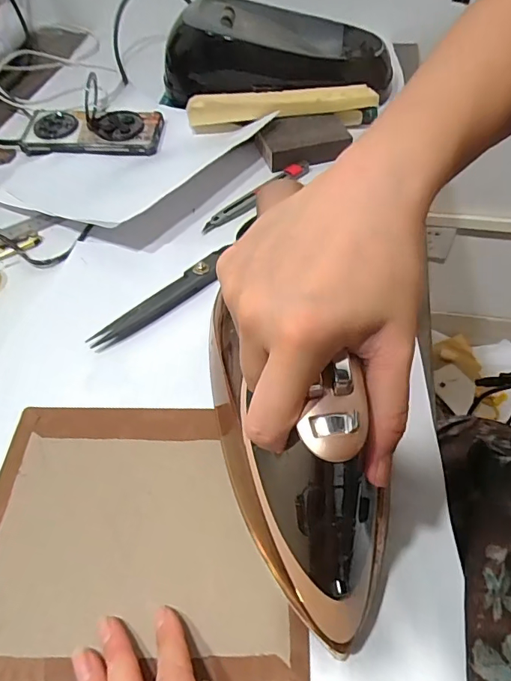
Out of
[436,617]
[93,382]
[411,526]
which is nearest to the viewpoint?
[436,617]

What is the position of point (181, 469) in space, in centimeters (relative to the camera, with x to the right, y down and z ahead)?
(-5.1, 9.0, 31.9)

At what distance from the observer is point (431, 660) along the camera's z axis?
0.24 metres

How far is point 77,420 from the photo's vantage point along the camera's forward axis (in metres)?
0.34

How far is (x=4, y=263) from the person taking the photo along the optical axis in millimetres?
446

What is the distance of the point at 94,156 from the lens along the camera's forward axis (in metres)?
0.57

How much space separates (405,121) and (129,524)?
0.29 meters

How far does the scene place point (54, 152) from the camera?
569mm

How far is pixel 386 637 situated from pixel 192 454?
159mm

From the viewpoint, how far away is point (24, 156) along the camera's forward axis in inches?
22.51

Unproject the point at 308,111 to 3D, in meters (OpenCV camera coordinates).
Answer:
(0.066, -0.287, 0.572)

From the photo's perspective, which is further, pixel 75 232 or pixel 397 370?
pixel 75 232

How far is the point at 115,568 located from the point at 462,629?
0.666 feet

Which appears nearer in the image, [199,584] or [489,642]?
[489,642]

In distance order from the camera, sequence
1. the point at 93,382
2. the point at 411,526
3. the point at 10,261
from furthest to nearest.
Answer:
the point at 10,261
the point at 93,382
the point at 411,526

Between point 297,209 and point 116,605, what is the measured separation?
24.6 centimetres

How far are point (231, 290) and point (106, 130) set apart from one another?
1.599 feet

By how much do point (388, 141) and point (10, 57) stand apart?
2.540 ft

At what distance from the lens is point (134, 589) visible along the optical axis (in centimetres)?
27.5

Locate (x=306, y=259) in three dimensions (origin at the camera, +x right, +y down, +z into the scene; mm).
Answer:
(21, -34, 190)

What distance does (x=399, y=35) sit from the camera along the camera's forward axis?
100.5 cm

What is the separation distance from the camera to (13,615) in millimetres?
263
